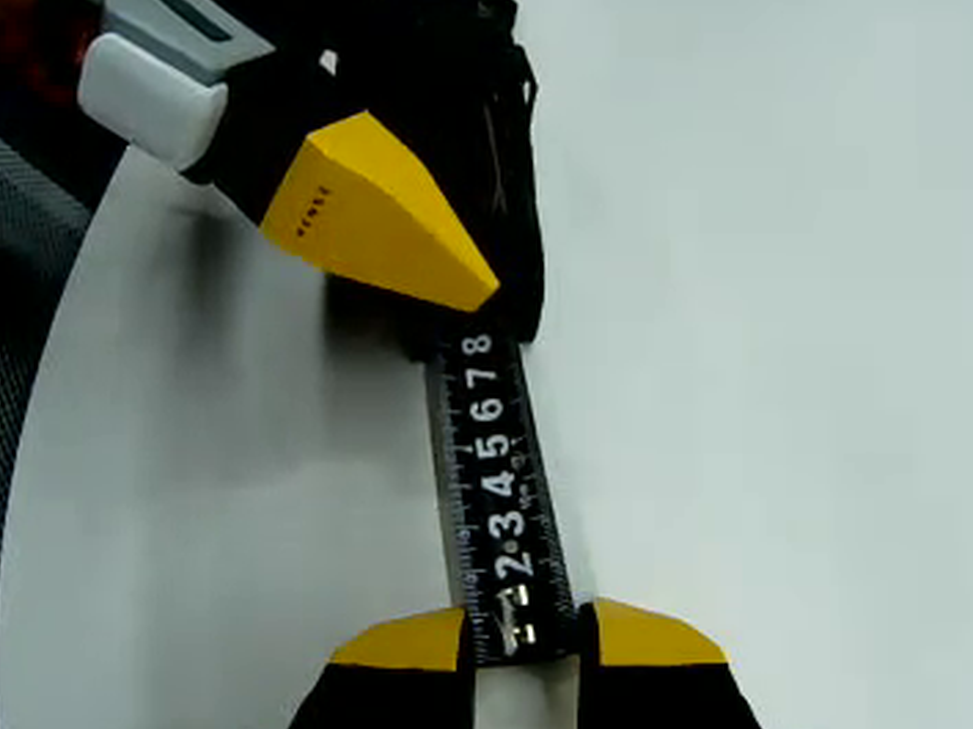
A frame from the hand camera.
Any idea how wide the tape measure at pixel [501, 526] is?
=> about 2.2 cm
